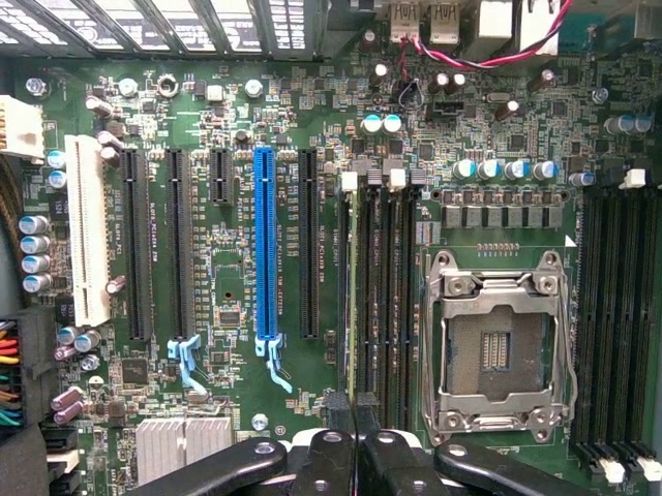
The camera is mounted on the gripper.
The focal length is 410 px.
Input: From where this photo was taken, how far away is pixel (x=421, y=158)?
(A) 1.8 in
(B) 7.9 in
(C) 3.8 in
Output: (B) 7.9 in
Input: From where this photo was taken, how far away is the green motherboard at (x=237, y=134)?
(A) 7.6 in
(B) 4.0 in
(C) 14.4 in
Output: (A) 7.6 in
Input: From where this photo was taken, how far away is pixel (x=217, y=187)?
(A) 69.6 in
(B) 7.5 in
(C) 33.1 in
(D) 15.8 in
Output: (B) 7.5 in
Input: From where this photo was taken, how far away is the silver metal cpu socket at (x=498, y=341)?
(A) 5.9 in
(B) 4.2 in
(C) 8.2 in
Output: (C) 8.2 in
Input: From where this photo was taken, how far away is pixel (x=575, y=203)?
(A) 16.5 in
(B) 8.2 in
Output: (B) 8.2 in
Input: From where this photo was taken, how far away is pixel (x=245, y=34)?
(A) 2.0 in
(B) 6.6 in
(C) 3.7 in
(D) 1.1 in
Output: (B) 6.6 in
